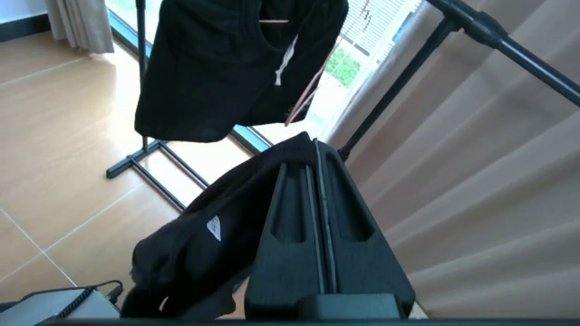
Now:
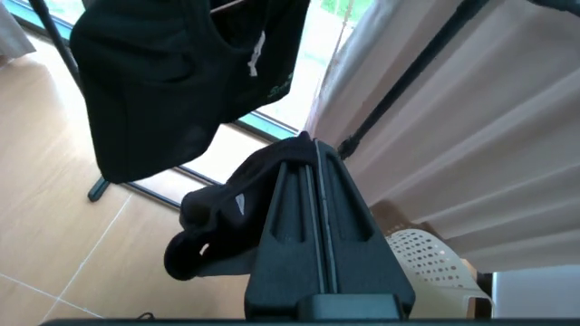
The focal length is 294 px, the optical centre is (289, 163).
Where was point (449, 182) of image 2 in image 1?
[434, 240]
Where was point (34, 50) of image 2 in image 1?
[113, 51]
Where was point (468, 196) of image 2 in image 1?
[449, 255]
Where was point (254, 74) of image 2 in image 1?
[278, 84]
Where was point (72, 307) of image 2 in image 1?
[51, 263]
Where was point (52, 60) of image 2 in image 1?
[123, 63]
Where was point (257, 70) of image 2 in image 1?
[281, 80]
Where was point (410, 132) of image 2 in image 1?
[402, 181]
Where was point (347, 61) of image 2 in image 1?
[356, 99]
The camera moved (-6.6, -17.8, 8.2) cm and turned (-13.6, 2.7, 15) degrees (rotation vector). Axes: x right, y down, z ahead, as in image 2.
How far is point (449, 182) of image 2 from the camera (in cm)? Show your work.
Same point in image 1: (434, 240)
Lens distortion: small
Without the rotation = (434, 240) rotated by (13.6, -2.7, -15) degrees = (420, 132)
Disparity in y = 132 − 182 = -50 px
Pixels from centre = 132 − 163 = -31 px
Depth = (focal length × move down − pixels from centre × move ahead) / disparity = (294 × (-17.8) − (-31) × 8.2) / (-50) = (-5233.2 − (-254.2)) / (-50) = -4979 / (-50) = 99.6 cm
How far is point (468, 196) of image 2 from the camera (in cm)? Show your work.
Same point in image 1: (449, 255)
Lens distortion: small
Without the rotation = (449, 255) rotated by (13.6, -2.7, -15) degrees = (436, 142)
Disparity in y = 142 − 196 = -54 px
Pixels from centre = 142 − 163 = -21 px
Depth = (focal length × move down − pixels from centre × move ahead) / disparity = (294 × (-17.8) − (-21) × 8.2) / (-54) = (-5233.2 − (-172.2)) / (-54) = -5061 / (-54) = 93.7 cm
